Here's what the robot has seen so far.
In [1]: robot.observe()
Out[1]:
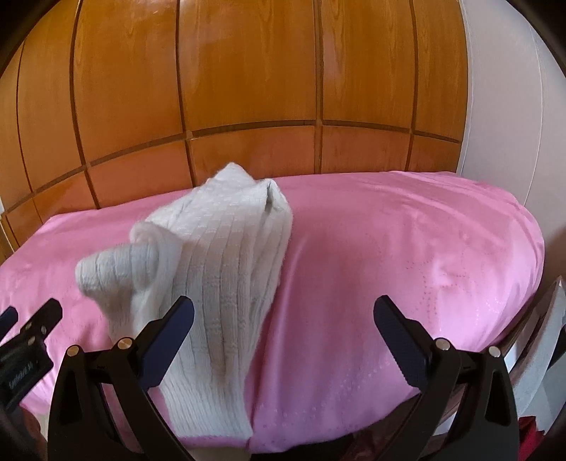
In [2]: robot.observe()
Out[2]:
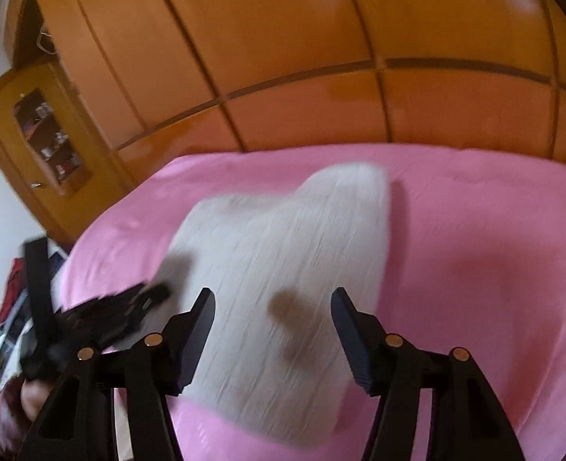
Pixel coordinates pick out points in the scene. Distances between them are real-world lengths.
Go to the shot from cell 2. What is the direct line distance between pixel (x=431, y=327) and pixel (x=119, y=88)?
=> About 97.4 cm.
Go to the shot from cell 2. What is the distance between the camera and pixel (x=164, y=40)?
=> About 41.7 cm.
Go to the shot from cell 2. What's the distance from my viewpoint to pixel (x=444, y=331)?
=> That's 15.6 cm.
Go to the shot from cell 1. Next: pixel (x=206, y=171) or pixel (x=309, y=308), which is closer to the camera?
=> Going with pixel (x=309, y=308).
